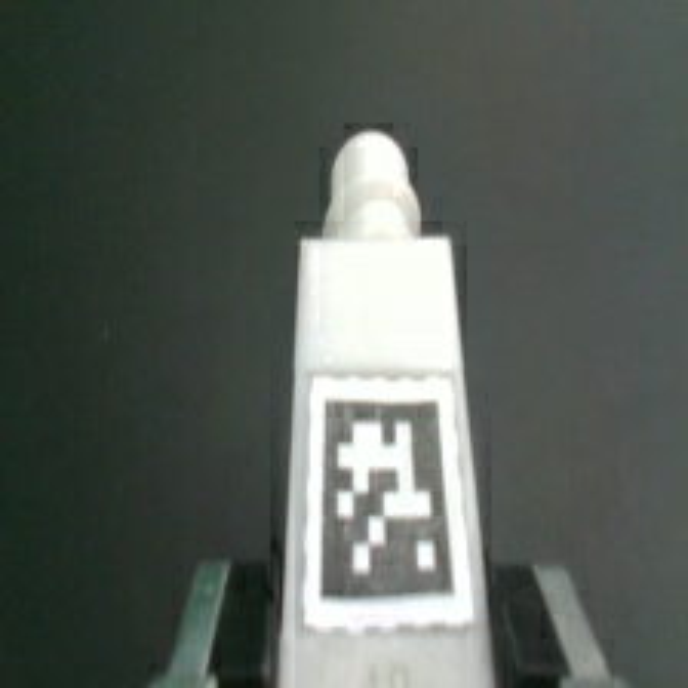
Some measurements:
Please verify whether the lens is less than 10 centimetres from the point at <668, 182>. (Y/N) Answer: N
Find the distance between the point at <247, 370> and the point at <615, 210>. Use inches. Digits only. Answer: 4.2
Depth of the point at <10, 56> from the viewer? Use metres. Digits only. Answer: 0.173
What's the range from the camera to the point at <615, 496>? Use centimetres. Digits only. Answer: 11.0
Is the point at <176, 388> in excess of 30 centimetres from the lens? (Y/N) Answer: N
